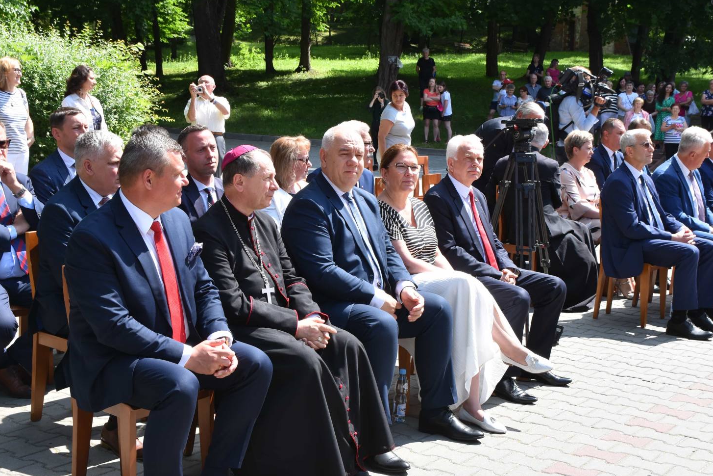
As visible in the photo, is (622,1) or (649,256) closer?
(649,256)

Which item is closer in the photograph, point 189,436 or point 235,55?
point 189,436

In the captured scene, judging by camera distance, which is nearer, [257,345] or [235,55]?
[257,345]

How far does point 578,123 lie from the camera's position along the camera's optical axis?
1232cm

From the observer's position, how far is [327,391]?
4.21m

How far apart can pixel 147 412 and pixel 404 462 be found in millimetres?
1339

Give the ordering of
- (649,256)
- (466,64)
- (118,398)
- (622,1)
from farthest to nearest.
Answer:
(466,64)
(622,1)
(649,256)
(118,398)

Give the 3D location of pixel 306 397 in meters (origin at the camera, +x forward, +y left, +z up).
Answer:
(4.09, 0.23, -0.73)

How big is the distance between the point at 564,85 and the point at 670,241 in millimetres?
3691

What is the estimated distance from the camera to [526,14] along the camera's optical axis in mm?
27122

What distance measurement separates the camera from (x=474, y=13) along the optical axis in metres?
28.2

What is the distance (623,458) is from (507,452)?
23.5 inches

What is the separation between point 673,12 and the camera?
26888 millimetres

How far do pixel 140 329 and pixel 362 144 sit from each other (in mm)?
1895

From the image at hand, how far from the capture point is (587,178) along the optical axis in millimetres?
8479

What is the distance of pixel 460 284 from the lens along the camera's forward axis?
5.19 m

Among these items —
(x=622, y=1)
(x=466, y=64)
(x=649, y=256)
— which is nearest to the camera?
(x=649, y=256)

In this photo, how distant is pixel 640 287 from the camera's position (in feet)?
24.9

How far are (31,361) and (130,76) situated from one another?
24.7ft

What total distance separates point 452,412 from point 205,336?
1756 millimetres

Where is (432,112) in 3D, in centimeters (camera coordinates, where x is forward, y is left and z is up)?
(2170, -185, 303)

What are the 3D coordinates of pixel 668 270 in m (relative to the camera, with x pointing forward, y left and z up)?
(7.66, -2.68, -0.28)

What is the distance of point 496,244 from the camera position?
6185mm
